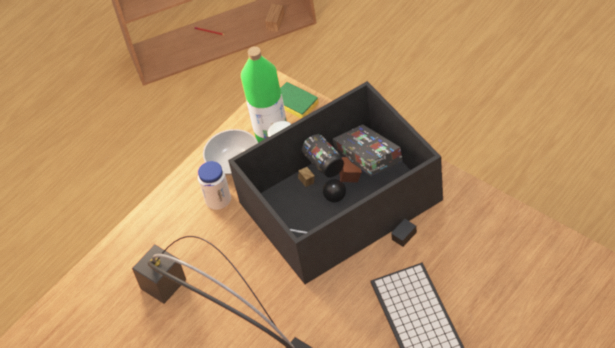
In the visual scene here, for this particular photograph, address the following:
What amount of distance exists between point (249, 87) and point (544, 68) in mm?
1556

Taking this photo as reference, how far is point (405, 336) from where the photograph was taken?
268.0 cm

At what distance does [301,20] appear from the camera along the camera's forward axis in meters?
4.394

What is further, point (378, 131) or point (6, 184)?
point (6, 184)

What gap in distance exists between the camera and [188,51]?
14.325ft

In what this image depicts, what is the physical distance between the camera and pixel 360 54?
4.274 meters

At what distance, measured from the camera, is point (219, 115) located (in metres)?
4.172

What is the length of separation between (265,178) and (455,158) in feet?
3.740

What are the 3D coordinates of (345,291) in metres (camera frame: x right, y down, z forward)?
(0.088, 0.271, 2.789)

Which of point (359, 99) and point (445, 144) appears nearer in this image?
point (359, 99)

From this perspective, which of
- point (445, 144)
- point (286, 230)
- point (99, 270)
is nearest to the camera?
point (286, 230)

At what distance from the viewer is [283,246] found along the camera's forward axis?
9.188 feet

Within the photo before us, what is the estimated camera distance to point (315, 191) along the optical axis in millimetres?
2975

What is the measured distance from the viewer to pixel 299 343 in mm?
2675

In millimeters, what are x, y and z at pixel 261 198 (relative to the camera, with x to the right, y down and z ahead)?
(-105, 56, 2770)

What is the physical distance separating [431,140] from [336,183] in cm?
114.5

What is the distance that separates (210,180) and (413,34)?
1.624 m
